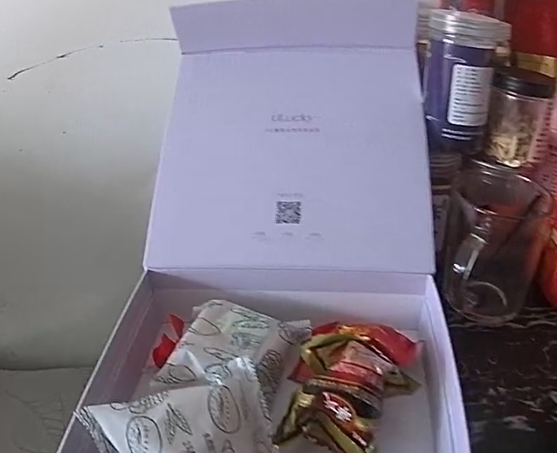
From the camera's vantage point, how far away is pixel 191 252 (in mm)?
394

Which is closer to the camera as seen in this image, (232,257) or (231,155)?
(232,257)

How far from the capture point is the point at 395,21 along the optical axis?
0.435m

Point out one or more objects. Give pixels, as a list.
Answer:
- glass mug (495,253)

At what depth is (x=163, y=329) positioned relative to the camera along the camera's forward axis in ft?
1.329

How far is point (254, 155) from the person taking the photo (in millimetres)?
422

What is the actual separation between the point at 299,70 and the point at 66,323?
55.6 cm

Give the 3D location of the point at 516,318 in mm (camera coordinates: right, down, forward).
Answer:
(207, 73, 410)

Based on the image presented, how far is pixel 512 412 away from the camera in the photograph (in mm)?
322

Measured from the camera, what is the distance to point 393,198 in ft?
1.296

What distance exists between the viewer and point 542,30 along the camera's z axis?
50.1cm

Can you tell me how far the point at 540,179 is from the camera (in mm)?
421

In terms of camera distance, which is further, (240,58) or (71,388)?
(71,388)

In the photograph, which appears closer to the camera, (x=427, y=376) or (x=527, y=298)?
(x=427, y=376)

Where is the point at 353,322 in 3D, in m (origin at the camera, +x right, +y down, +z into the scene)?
(0.059, 0.075, 0.399)

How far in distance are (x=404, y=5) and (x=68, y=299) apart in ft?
2.036

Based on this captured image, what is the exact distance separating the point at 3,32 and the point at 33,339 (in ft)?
1.652

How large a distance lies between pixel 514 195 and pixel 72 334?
68.1 cm
